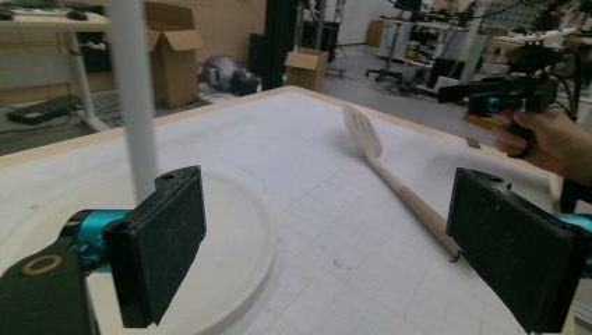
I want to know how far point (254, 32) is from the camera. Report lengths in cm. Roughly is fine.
339

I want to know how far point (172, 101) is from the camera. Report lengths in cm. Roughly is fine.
222

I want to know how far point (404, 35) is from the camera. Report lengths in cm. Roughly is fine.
444

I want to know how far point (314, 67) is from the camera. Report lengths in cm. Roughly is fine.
267

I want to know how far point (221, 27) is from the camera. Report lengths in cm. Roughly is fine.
303

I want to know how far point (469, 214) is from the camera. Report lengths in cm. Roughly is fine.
9

